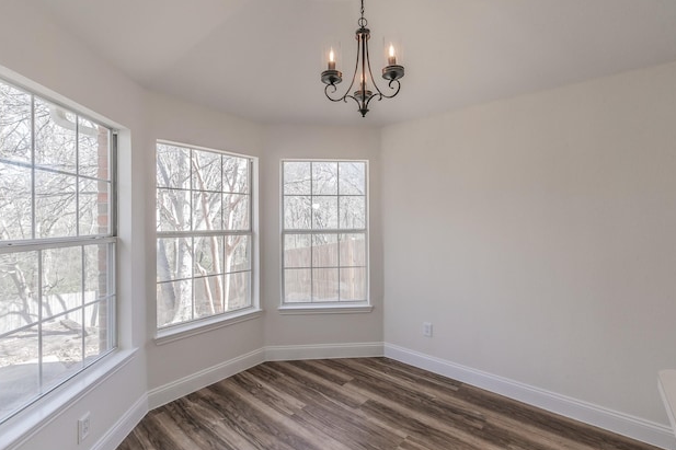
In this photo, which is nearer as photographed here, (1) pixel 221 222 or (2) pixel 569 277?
(2) pixel 569 277

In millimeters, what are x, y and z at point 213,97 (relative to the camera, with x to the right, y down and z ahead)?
(-1011, -1032, 2569)

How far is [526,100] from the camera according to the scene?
2.41 meters

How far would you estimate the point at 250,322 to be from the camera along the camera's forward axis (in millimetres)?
3060

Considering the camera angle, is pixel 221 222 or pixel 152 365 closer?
pixel 152 365

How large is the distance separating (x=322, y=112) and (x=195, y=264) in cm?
175

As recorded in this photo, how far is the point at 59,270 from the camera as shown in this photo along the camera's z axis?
1737mm

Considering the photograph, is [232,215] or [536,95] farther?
[232,215]

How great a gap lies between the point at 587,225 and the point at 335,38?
2132 millimetres

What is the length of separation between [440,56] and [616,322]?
7.02ft

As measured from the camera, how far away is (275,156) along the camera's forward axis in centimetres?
314

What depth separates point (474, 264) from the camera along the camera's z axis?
2.70 m

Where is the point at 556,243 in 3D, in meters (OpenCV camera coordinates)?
(1.60, 0.14, 2.31)

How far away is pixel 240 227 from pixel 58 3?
1920mm

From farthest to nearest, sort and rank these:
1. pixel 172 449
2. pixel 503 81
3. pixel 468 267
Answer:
1. pixel 468 267
2. pixel 503 81
3. pixel 172 449

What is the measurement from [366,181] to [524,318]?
185 centimetres

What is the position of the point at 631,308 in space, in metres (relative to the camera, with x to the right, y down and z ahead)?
(1.90, 0.54, 2.03)

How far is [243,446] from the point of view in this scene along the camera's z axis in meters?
1.98

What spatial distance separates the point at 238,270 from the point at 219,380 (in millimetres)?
956

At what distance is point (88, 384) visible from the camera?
1772 millimetres

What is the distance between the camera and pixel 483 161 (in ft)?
8.63

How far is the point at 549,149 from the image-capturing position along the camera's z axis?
2318 mm

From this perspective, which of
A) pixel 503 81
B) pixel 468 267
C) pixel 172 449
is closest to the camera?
pixel 172 449
